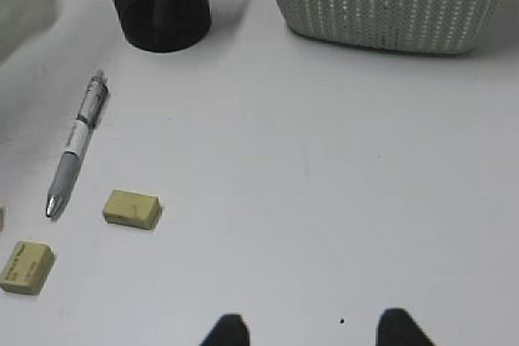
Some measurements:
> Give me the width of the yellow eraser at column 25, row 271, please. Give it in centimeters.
2.4 cm
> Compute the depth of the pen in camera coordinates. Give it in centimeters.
43.2 cm
